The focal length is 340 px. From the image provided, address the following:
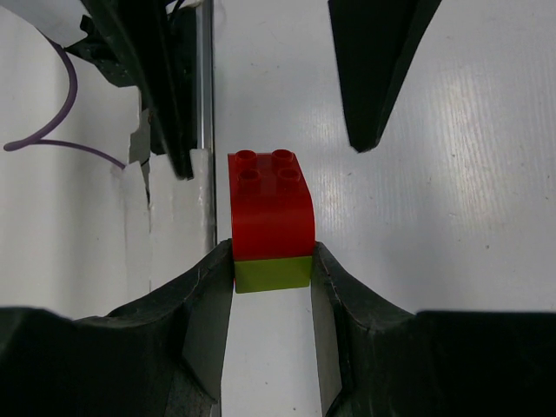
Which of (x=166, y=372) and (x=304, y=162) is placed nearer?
(x=166, y=372)

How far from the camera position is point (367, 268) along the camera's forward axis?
1.097ft

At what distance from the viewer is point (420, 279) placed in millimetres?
315

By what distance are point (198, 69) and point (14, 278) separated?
0.462m

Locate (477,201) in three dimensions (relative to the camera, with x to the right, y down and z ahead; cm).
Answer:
(17.3, -0.4, 30.4)

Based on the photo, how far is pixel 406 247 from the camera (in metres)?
0.323

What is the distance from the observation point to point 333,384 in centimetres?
7.4

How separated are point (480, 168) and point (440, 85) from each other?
0.091 meters

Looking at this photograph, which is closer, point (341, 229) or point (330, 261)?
point (330, 261)

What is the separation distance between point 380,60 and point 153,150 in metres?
0.404

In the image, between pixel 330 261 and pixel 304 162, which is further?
pixel 304 162

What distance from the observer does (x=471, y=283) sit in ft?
0.978

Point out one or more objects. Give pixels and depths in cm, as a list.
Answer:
- red brick [270, 204]: 13.1 cm
- lime brick [272, 272]: 13.5 cm

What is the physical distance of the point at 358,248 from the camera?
0.340 meters

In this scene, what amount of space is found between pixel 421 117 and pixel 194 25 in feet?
1.050

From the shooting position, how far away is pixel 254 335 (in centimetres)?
37.3

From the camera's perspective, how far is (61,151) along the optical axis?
550 mm

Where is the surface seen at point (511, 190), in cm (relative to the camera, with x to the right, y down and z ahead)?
(19.7, -1.4, 29.5)
